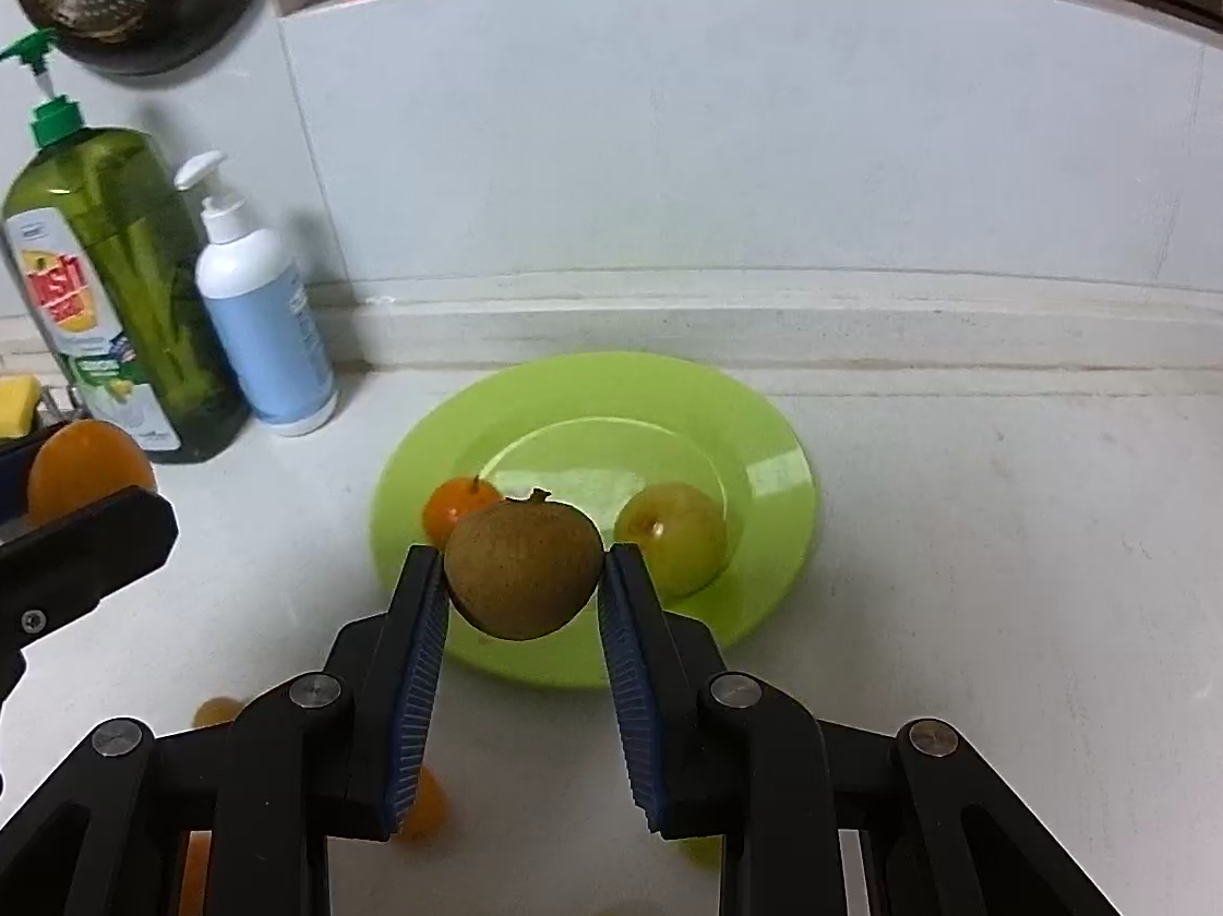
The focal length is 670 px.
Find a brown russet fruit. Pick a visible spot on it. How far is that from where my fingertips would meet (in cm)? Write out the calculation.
Where the fingertips would meet: at (527, 568), depth ~ 12.9 cm
Brown russet fruit: at (524, 564), depth ~ 10.8 cm
Ahead = object depth - fingertip depth = 10.8 - 12.9 = -2.1 cm
Right of the fingertips ~ -0.1 cm
Down from the fingertips ~ -0.7 cm
Total distance = sqrt(ahead**2 + right**2 + down**2) = sqrt((-2.1)**2 + (-0.1)**2 + (-0.7)**2) = 2.2 cm
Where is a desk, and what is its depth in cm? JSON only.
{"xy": [1003, 614], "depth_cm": 24.0}
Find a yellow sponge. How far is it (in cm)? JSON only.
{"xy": [4, 407], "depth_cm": 49.8}
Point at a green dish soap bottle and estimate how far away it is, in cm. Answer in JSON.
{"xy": [119, 298], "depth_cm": 33.6}
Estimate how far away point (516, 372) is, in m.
0.41
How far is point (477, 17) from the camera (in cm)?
32.7
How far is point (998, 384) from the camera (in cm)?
36.0
